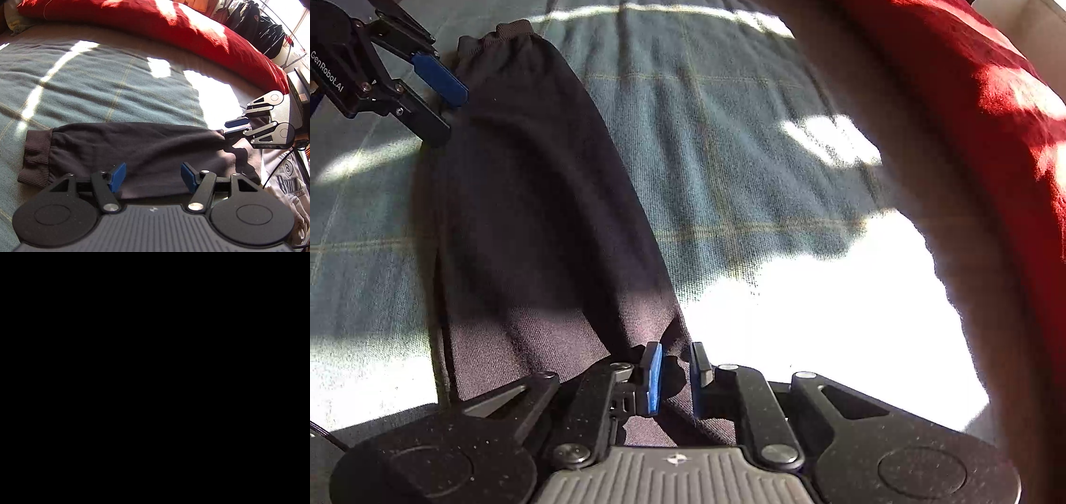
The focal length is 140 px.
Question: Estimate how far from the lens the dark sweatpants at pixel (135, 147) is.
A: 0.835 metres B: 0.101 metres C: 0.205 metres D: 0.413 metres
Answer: C: 0.205 metres

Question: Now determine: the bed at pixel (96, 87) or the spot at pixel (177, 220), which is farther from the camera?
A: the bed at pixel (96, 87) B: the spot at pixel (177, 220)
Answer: A: the bed at pixel (96, 87)

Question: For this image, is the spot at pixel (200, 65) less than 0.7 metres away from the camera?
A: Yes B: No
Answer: A: Yes

